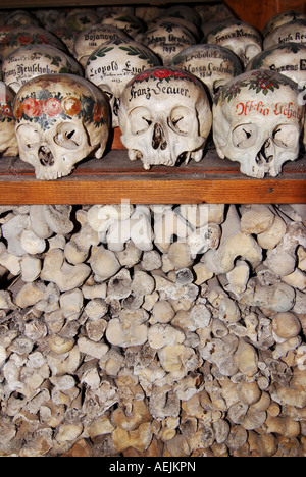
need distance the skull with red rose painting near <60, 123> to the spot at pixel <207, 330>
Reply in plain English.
A straight line from the skull with red rose painting near <60, 123> to the spot at pixel <207, 330> would be 408 mm long.
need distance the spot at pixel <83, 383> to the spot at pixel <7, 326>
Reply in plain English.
A straight line from the spot at pixel <83, 383> to the spot at pixel <7, 326> would be 167 mm long.
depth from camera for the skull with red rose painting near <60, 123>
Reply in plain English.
The skull with red rose painting near <60, 123> sits 722 mm from the camera.
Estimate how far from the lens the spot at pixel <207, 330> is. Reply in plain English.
Measured from the camera, the spot at pixel <207, 330> is 855 mm away.
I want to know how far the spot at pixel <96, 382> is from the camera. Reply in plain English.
From the lens, the spot at pixel <96, 382> is about 861 mm away.
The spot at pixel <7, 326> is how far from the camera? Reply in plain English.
Relative to the camera, the spot at pixel <7, 326> sits at a depth of 841 mm.
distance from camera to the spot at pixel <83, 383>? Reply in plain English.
In this image, the depth of the spot at pixel <83, 383> is roughly 890 mm.
